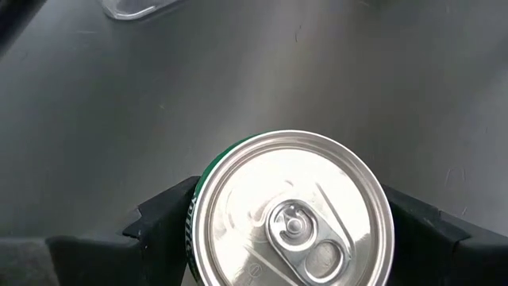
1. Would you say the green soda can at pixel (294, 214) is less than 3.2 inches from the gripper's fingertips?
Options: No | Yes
Yes
